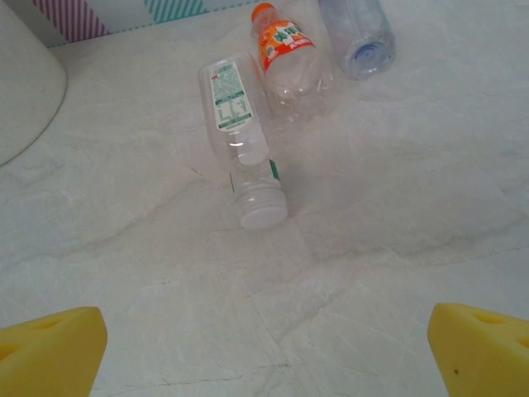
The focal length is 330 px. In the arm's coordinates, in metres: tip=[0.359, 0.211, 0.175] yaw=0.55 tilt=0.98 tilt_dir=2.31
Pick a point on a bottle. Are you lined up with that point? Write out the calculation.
Bottle: pixel (237, 115)
Where the gripper would land, going straight down: (327, 352)
Gap right in the picture ≈ -0.049 m
Gap up in the picture ≈ 0.177 m
Picture right, in the arm's axes = (cos(yaw), sin(yaw)) = (cos(0.55), sin(0.55)) = (0.853, 0.523)
Picture up, in the arm's axes = (-sin(yaw), cos(yaw)) = (-0.523, 0.853)
Move = gap right × picture right + gap up × picture up = -0.049 × (0.853, 0.523) + 0.177 × (-0.523, 0.853) = (-0.134, 0.125) m
Goal = tip + move = (0.359, 0.211) + (-0.134, 0.125) = (0.225, 0.336) m
Length of the move = √((-0.134)² + 0.125²) = 0.183 m
Lined up (within 0.02 m)? 0.183 ≥ 0.02, so no
